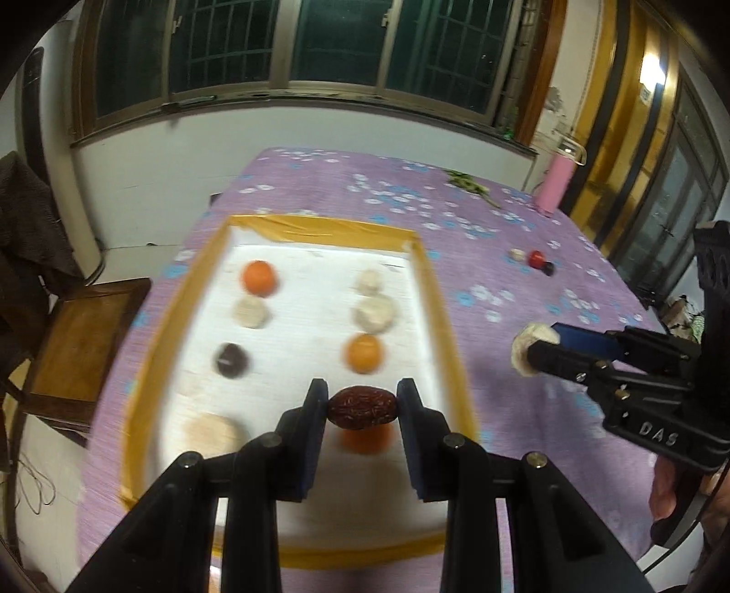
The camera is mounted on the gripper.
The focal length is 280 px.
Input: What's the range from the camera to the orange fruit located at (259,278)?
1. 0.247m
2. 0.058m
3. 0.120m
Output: 1
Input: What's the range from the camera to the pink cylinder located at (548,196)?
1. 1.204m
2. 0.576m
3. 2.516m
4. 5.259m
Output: 2
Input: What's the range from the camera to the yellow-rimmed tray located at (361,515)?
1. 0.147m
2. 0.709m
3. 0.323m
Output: 1
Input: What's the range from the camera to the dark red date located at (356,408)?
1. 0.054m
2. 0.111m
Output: 2
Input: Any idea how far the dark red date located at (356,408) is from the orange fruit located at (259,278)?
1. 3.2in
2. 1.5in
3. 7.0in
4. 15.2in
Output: 3
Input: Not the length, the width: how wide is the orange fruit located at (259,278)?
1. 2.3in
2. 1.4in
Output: 2
